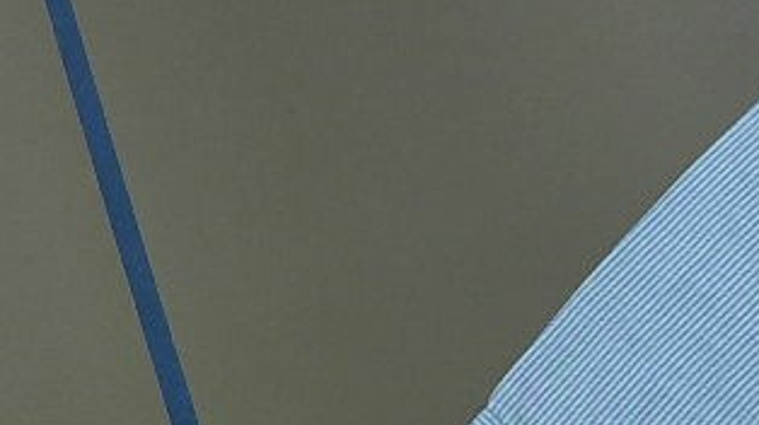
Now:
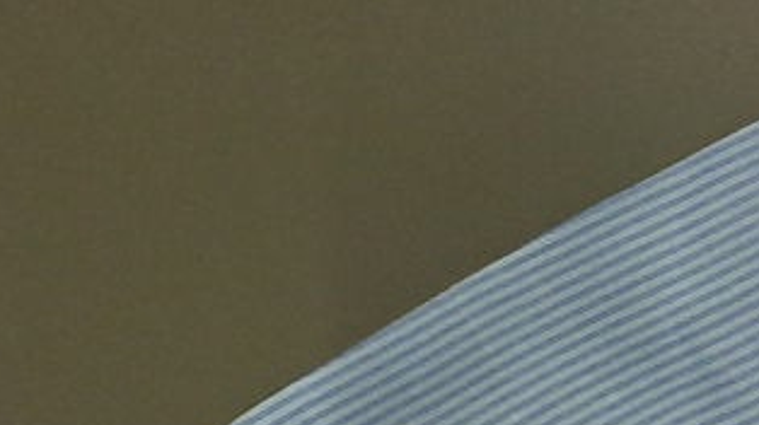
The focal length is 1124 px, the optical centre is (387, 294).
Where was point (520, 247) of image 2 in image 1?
[594, 268]
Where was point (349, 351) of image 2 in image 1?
[534, 340]
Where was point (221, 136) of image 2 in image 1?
[445, 268]
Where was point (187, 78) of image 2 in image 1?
[421, 249]
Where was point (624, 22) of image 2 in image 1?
[604, 151]
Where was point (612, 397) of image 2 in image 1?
[661, 319]
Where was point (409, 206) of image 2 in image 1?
[537, 268]
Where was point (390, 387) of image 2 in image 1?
[558, 350]
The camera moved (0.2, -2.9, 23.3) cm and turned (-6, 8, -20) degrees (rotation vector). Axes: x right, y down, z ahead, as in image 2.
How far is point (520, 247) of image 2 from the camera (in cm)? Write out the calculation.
Same point in image 1: (594, 268)
Lens distortion: small
Without the rotation = (594, 268) rotated by (6, -8, 20) degrees = (455, 198)
Disparity in x = 455 - 520 = -65 px
Pixels from centre = 455 - 387 = 68 px
Depth = (focal length * move right - pixels from centre * move ahead) / disparity = (1124 * 0.2 - 68 * 23.3) / (-65) = (224.8 - 1584.4) / (-65) = -1359.6 / (-65) = 20.9 cm
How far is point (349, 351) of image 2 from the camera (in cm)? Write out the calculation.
Same point in image 1: (534, 340)
Lens distortion: small
Without the rotation = (534, 340) rotated by (6, -8, 20) degrees = (375, 245)
Disparity in y = 245 - 351 = -106 px
Pixels from centre = 245 - 294 = -49 px
Depth = (focal length * move down - pixels from centre * move ahead) / disparity = (1124 * (-2.9) - (-49) * 23.3) / (-106) = (-3259.6 - (-1141.7)) / (-106) = -2117.9 / (-106) = 20.0 cm
